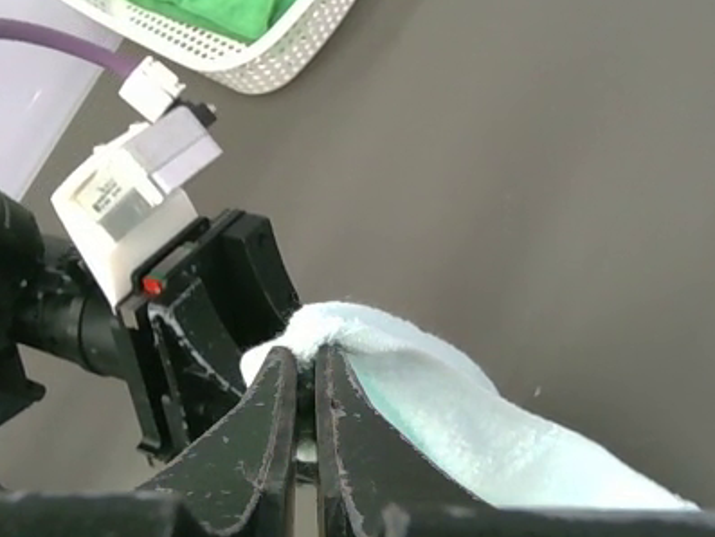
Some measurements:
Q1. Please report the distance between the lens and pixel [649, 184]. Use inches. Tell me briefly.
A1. Seen from the camera, pixel [649, 184] lies at a depth of 21 in.

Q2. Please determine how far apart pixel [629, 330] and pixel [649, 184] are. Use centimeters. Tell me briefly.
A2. distance from pixel [629, 330] to pixel [649, 184] is roughly 12 cm

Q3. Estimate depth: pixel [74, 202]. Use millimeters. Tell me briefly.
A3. The camera is separated from pixel [74, 202] by 253 mm.

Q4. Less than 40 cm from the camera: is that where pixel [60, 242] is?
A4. yep

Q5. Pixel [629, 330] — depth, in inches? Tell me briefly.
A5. From the lens, pixel [629, 330] is about 20 in away.

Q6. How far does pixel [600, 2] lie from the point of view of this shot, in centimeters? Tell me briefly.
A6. The depth of pixel [600, 2] is 61 cm.

